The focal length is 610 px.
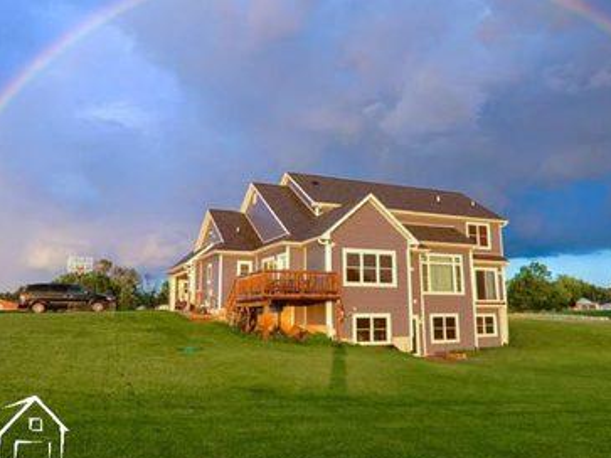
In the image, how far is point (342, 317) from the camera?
27102 millimetres

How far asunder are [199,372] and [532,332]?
2992cm

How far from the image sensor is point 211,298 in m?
35.0

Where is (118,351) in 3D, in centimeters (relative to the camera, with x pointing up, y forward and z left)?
(-368, 1899, 560)

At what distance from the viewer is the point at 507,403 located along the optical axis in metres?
13.6

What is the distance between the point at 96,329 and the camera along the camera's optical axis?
24.3 metres

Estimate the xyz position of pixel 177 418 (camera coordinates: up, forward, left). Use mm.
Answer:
(-3214, 10688, 2153)

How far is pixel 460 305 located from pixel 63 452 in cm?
2624

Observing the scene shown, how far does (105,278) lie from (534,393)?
68.2 m

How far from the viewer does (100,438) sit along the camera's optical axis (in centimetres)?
919

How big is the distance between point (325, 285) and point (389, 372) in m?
9.18

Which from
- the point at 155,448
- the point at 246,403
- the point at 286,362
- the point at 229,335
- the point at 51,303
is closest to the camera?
the point at 155,448

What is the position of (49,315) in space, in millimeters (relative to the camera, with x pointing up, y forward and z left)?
(-3989, 29159, 11760)

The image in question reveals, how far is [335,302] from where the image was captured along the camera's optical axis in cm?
2724

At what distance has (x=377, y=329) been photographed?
2837 cm

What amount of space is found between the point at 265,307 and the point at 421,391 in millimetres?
12288

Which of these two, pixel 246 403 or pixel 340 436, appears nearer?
pixel 340 436

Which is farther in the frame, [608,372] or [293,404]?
[608,372]

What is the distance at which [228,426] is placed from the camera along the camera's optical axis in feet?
33.8

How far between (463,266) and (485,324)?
201 inches

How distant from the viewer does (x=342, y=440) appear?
9.73 m

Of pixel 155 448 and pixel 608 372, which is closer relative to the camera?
pixel 155 448

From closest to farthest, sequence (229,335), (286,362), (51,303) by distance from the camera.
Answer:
(286,362)
(229,335)
(51,303)
